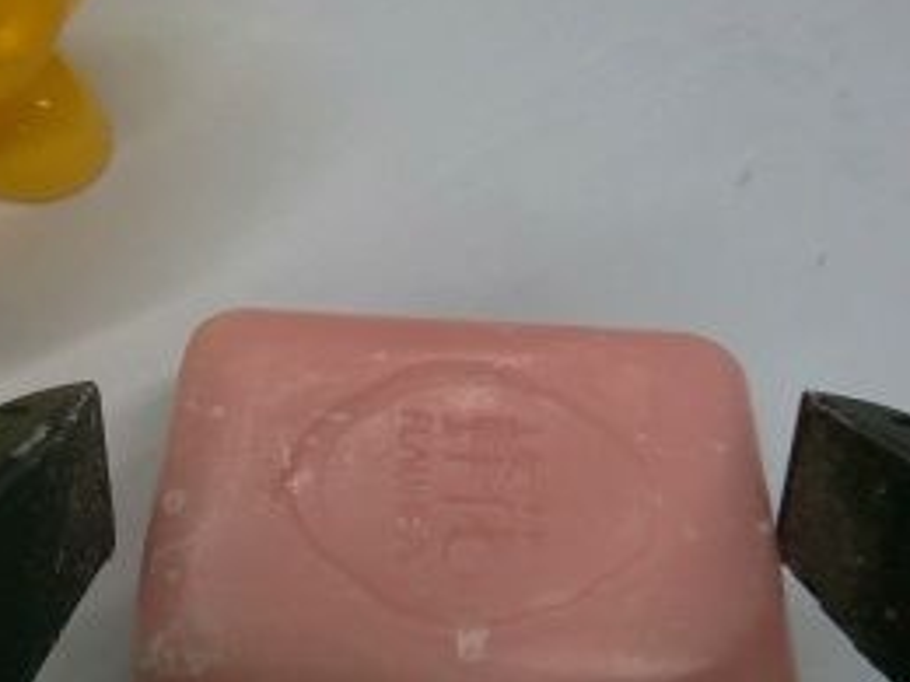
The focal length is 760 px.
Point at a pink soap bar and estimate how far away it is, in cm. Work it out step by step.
Pixel: (463, 554)
Edges: (155, 512), (774, 544)
Apparent span = sqrt((774 - 155)^2 + (544 - 512)^2) = 620 px
Physical span ≈ 6.5 cm
Distance = focal length * physical span / apparent span = 760 * 6.5 / 620 = 8.0 cm
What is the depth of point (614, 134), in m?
0.16
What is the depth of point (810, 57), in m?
0.17
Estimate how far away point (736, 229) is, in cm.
14.6
